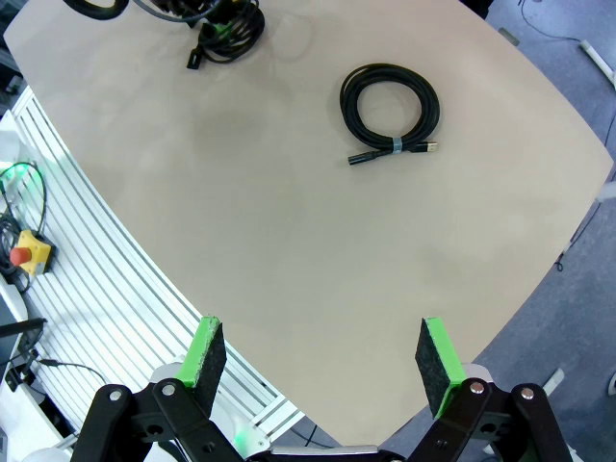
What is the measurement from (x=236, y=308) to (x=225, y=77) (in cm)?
31.7

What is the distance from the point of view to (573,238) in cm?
121.6

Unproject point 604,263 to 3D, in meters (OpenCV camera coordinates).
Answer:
(1.367, 0.105, 1.191)

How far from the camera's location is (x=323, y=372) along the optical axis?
42.9 centimetres

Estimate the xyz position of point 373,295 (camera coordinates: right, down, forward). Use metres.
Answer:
(0.081, 0.068, 0.424)

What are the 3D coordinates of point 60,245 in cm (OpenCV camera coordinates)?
(-54.7, 1.2, 63.5)

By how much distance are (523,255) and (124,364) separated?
0.73 metres

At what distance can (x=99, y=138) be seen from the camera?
0.47 meters

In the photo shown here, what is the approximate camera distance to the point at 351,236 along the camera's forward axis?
1.402 feet

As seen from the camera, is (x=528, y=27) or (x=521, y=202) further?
(x=528, y=27)

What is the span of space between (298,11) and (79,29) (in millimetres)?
437

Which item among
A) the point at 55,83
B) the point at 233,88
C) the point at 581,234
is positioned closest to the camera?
the point at 233,88

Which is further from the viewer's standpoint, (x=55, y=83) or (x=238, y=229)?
(x=55, y=83)

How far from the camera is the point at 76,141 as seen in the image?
1.543ft

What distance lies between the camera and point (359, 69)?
415 millimetres

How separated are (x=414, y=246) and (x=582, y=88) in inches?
63.89

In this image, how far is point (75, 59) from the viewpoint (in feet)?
1.56

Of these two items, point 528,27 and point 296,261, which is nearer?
point 296,261

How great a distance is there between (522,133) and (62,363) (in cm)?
99.8

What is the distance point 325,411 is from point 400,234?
252mm

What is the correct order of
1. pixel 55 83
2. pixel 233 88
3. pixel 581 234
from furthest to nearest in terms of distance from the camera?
pixel 581 234 → pixel 55 83 → pixel 233 88

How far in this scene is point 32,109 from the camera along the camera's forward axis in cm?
65.5

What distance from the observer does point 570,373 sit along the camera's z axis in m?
1.20
